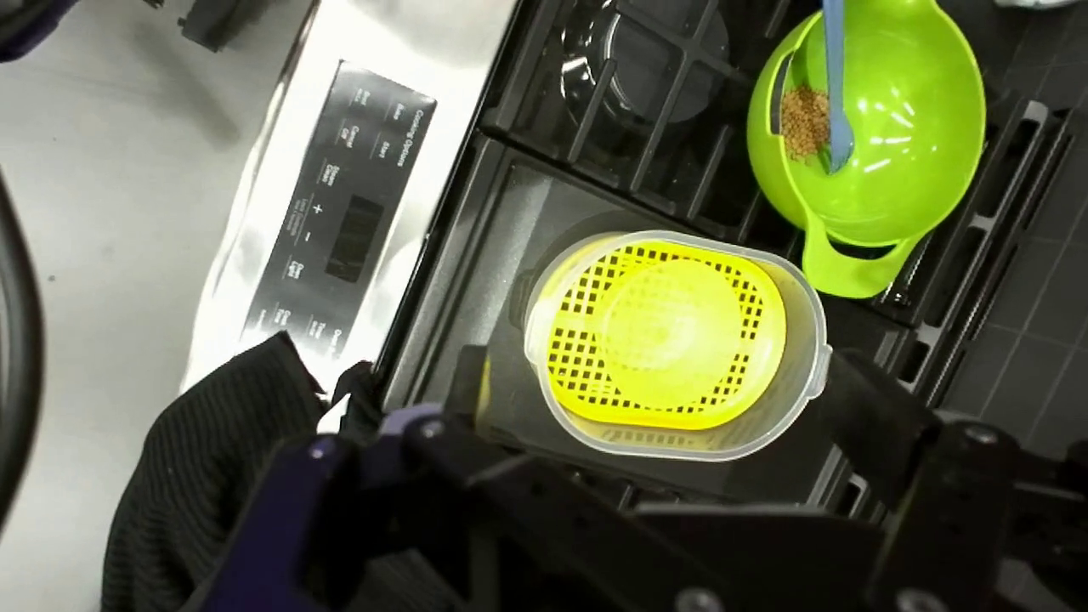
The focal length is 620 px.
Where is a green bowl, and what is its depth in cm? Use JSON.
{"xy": [874, 205], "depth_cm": 52.5}
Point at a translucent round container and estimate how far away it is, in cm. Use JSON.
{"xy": [677, 351], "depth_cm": 53.1}
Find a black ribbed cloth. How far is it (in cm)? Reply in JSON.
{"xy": [251, 406], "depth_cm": 46.6}
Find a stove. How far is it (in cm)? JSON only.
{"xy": [478, 150], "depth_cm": 47.2}
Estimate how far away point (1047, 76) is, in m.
0.66
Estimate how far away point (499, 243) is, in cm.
49.1
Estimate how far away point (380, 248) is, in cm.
48.9
